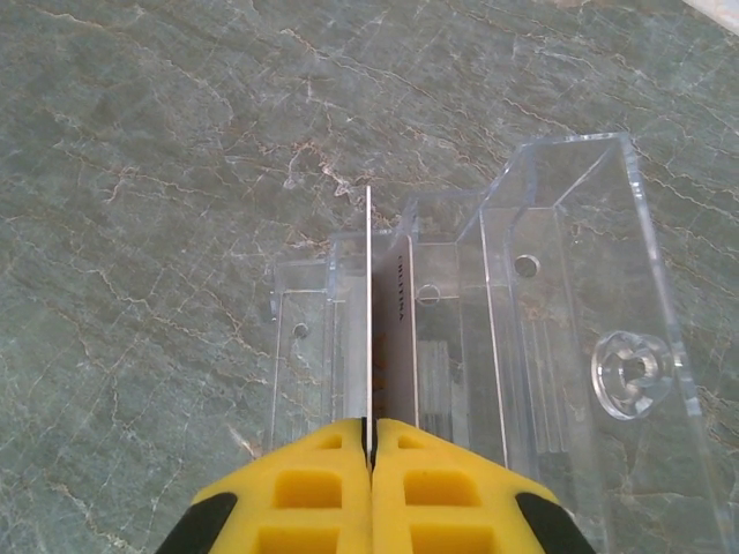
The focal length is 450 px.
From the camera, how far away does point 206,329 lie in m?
0.19

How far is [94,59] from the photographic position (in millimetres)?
251

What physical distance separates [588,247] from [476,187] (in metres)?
0.06

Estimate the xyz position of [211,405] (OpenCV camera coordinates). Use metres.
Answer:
(-0.064, 0.053, 0.178)

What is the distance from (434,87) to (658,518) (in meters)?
0.21

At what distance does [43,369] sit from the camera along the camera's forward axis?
187 mm

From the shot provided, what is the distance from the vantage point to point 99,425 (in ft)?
0.58

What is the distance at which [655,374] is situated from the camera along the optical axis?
175 mm

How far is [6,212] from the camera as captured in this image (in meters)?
0.22

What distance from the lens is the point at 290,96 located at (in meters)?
0.23

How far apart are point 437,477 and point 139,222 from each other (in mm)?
193

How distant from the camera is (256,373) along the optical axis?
0.18 meters

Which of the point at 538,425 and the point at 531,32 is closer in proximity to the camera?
the point at 538,425

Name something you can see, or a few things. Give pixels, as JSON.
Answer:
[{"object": "pale credit card", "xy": [367, 312]}]

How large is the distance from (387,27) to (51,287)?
21.5 centimetres

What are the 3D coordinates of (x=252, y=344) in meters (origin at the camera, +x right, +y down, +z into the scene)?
(-0.050, 0.030, 0.187)

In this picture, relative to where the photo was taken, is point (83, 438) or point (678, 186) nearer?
point (83, 438)

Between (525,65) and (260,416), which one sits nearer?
(260,416)
